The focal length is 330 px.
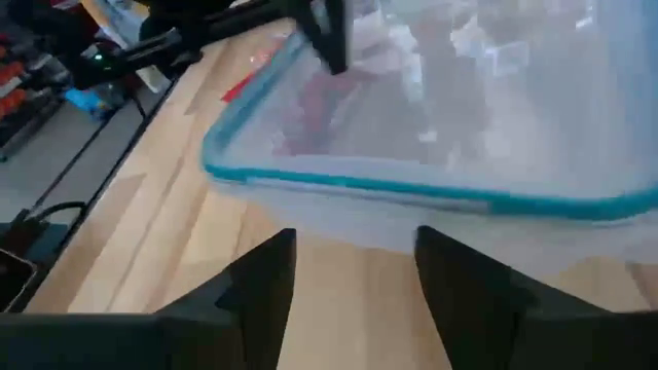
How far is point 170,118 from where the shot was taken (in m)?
0.412

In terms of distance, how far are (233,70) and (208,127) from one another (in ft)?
0.384

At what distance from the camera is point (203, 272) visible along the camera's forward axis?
0.740 ft

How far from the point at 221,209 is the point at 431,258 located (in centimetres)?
20.4

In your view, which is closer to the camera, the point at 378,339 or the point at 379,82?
the point at 378,339

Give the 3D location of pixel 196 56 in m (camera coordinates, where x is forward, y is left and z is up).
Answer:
(0.512, 0.204, 0.203)

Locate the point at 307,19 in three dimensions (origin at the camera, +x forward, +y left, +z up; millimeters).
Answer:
(204, 13, 103)

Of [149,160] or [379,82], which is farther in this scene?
[149,160]

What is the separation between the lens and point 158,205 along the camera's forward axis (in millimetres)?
299

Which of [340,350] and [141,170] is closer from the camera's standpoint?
[340,350]

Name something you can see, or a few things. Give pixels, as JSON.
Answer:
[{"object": "candy", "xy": [308, 113]}]

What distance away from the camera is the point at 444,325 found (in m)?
0.085

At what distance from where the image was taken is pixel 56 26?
0.524 m

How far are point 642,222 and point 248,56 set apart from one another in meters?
0.432

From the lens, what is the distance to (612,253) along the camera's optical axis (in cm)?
14.5

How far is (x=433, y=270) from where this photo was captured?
0.298 feet

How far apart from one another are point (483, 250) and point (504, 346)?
11.3 cm

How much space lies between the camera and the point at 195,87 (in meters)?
0.444
